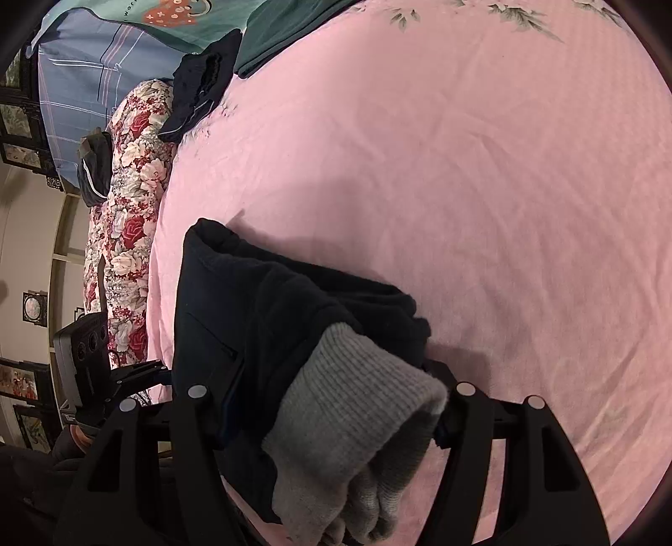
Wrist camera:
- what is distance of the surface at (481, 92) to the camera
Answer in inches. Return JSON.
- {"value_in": 4.1}
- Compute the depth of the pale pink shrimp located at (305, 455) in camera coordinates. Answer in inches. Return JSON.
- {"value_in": null}
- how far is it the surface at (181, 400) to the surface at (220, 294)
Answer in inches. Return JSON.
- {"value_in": 2.9}
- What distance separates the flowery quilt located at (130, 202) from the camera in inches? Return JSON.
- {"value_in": 16.9}
